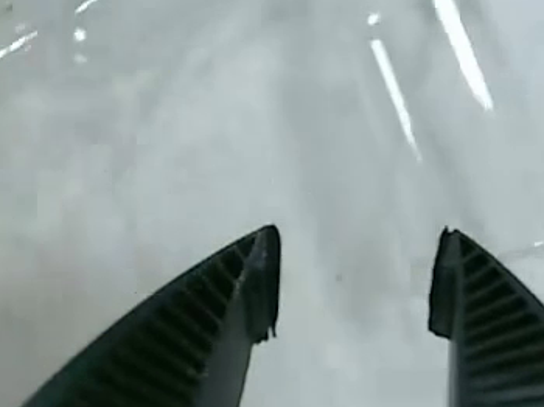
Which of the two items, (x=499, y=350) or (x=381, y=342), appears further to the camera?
(x=381, y=342)

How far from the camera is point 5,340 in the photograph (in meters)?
0.176

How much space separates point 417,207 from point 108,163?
0.089m

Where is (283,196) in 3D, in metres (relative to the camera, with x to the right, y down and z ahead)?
(0.003, -0.002, 0.199)

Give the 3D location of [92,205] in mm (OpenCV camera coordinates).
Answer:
(-48, 0, 192)

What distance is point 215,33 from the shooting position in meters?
0.218

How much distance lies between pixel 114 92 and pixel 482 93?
0.115 metres

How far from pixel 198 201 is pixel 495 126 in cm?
9.7

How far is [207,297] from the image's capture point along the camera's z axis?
11.7 cm

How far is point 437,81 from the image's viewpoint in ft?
0.725

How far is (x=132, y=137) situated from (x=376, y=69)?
0.079 metres

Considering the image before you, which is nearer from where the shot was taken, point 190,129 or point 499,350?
point 499,350

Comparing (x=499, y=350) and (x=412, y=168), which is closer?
(x=499, y=350)

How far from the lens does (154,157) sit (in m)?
0.199

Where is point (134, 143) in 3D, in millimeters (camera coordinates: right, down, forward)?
(-39, -17, 200)

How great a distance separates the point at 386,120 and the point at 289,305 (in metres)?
0.066

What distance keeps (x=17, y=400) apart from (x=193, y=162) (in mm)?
74

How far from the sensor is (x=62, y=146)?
0.198 meters

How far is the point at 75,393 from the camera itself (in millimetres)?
95

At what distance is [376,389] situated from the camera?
0.181 meters

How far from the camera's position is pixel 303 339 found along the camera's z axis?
184mm
